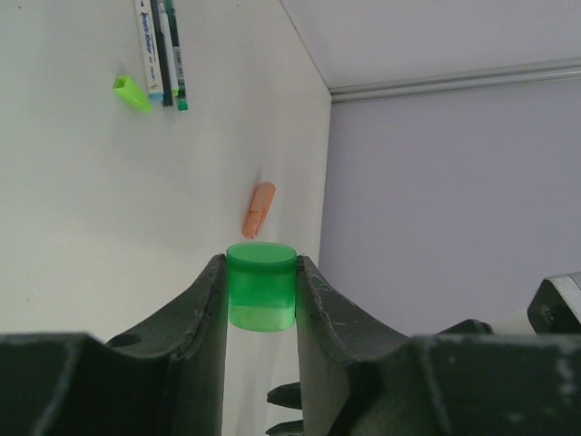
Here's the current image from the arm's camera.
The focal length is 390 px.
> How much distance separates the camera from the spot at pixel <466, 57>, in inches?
~30.1 in.
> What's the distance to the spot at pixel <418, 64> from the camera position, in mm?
~792 mm.
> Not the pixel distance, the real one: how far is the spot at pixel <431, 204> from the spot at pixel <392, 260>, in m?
~0.138 m.
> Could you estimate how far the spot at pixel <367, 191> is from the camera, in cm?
~86.7 cm.
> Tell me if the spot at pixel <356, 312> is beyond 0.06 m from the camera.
Yes.
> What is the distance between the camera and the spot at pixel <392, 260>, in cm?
~81.8 cm.
